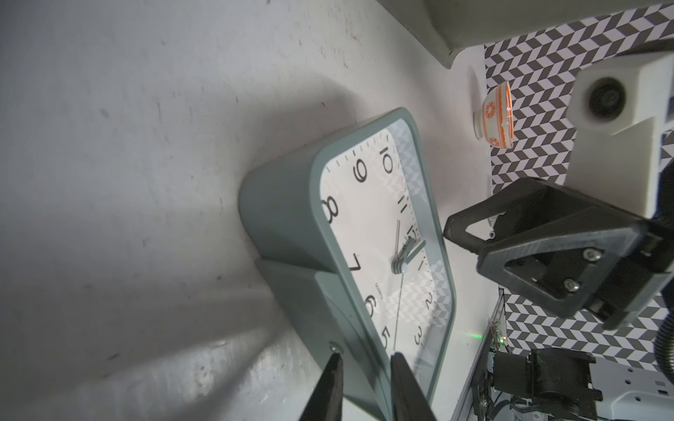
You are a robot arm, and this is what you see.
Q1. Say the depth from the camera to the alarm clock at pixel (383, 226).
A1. The depth is 5.4 in.

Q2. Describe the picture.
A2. A grey-green clock with a white face lies on a pale, scuffed surface near robot grippers, with an orange and white cup and a grey and white patterned surface behind.

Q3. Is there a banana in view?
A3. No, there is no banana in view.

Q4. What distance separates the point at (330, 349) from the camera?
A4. It's about 4.0 in away.

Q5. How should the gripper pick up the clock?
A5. Gently, by the sides of its casing.

